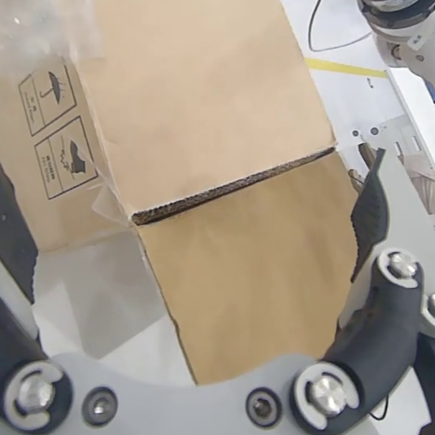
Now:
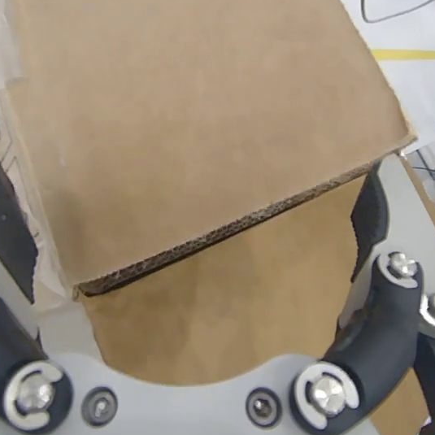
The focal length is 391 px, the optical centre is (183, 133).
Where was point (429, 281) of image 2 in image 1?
on the gripper
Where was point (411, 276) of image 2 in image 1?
on the gripper
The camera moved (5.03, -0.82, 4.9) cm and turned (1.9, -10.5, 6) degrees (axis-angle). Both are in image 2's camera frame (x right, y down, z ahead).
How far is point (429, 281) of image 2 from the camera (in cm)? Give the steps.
Same point in image 1: it moves with the camera, so can't triangulate
Estimated depth ≈ 8.1 cm
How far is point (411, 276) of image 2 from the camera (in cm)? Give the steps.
Same point in image 1: it moves with the camera, so can't triangulate
Estimated depth ≈ 7.9 cm
